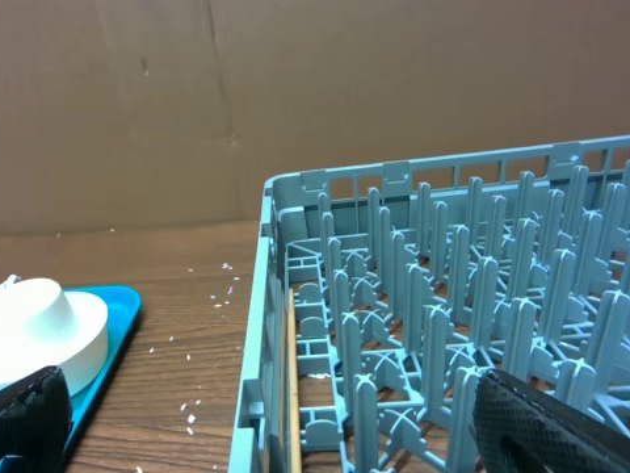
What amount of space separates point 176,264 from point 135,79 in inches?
10.12

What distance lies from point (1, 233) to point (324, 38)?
61.7cm

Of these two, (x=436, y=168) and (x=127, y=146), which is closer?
(x=436, y=168)

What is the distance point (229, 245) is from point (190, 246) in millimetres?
55

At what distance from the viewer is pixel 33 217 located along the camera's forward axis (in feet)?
2.156

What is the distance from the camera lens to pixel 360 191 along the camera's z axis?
52.0 cm

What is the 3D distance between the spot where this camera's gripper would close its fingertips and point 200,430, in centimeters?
24.4

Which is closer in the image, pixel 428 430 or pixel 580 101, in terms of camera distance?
pixel 428 430

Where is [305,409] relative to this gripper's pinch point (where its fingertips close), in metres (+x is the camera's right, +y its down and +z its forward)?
(0.003, 0.083, 0.195)

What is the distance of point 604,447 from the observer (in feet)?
0.215

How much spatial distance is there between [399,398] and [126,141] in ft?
1.644

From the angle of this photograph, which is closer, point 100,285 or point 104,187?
point 100,285

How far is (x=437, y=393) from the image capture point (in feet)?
0.911

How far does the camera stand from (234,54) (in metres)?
0.535

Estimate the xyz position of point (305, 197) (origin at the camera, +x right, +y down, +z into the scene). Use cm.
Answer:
(-1.2, -4.5, 49.7)

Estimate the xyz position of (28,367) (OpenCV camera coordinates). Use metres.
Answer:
(-0.212, 0.097, 0.294)

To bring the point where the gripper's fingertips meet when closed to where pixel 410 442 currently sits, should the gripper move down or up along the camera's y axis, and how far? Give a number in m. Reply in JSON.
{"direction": "down", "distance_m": 0.092}

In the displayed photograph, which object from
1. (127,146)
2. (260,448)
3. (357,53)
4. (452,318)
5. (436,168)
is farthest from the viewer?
(127,146)

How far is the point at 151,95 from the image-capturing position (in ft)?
1.836

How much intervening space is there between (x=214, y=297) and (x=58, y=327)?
16.7cm

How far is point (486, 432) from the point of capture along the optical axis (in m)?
0.095

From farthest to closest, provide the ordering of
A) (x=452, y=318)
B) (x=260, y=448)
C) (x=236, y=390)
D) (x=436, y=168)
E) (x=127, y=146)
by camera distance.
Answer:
(x=127, y=146) > (x=436, y=168) > (x=452, y=318) > (x=236, y=390) > (x=260, y=448)

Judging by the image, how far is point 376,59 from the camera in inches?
21.09

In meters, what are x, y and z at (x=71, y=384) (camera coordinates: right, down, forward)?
(-0.190, 0.116, 0.314)

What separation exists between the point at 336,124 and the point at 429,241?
0.661 feet

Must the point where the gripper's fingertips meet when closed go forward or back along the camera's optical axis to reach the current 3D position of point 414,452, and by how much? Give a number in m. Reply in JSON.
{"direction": "forward", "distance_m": 0.175}

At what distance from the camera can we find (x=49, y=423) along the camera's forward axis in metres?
0.082
